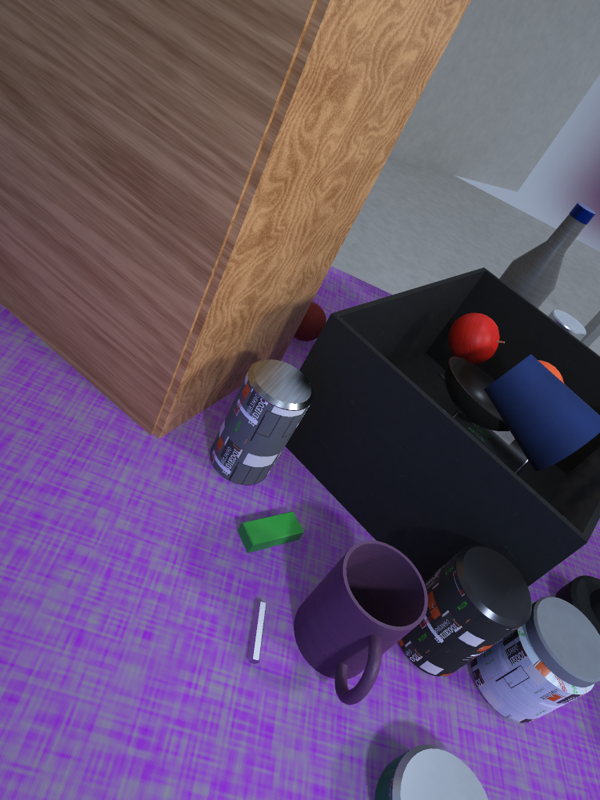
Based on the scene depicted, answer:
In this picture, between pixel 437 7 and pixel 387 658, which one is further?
pixel 387 658

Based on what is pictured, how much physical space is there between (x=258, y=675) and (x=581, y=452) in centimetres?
60.4

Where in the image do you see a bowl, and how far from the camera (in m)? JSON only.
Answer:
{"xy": [475, 388], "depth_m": 0.739}

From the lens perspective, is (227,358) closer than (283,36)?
No

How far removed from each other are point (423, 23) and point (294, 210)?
17.5 centimetres

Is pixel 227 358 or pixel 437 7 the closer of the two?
pixel 437 7

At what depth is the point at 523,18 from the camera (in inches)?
155.33

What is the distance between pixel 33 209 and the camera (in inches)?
20.68

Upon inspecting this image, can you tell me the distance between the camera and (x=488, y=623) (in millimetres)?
444

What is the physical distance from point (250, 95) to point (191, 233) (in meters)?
0.113

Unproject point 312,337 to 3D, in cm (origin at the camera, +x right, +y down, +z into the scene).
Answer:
(1.7, -8.8, 78.5)

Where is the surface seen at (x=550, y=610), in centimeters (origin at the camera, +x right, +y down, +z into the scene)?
(22.0, 18.5, 49.1)

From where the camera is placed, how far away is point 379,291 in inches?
40.80

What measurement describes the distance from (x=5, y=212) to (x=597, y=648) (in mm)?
677

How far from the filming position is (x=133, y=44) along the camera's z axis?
1.321ft

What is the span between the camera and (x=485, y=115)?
14.648 feet

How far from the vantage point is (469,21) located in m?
3.747

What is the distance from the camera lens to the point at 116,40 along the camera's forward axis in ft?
1.339

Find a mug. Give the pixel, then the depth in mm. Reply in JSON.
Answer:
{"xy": [351, 630], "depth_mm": 424}
